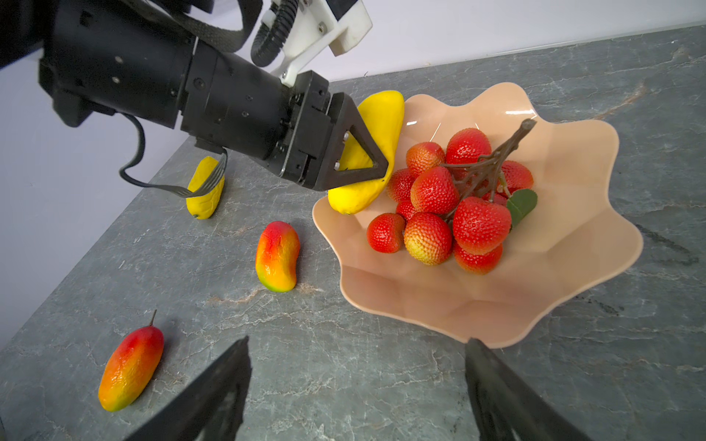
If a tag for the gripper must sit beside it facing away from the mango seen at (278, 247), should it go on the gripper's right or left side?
Right.
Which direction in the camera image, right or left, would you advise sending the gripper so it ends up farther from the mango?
Right.
